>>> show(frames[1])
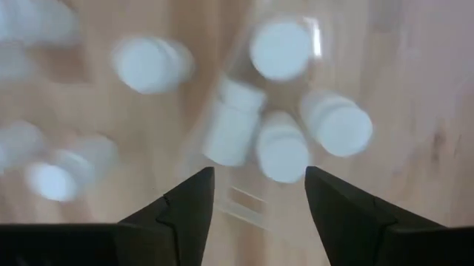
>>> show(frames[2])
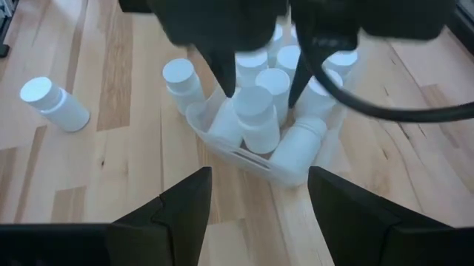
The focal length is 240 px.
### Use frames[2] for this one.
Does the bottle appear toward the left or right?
left

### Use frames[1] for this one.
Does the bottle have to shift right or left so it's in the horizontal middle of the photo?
left

